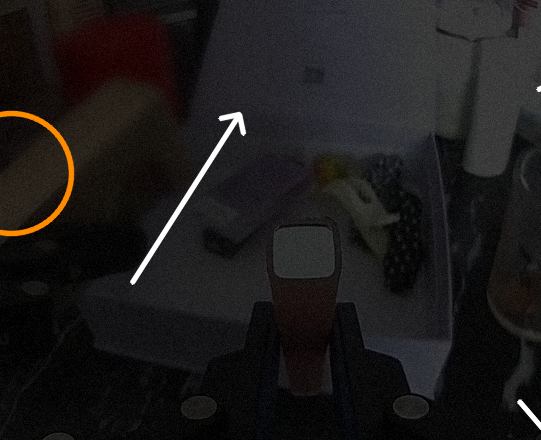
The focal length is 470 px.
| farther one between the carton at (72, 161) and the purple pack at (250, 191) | purple pack |
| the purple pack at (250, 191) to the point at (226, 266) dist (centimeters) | 6 |
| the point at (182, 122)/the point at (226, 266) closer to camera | point at (226, 266) |
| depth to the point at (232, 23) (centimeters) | 44 |
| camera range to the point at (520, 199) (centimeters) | 23 |
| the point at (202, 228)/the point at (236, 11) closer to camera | point at (202, 228) |
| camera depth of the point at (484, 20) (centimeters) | 37 |
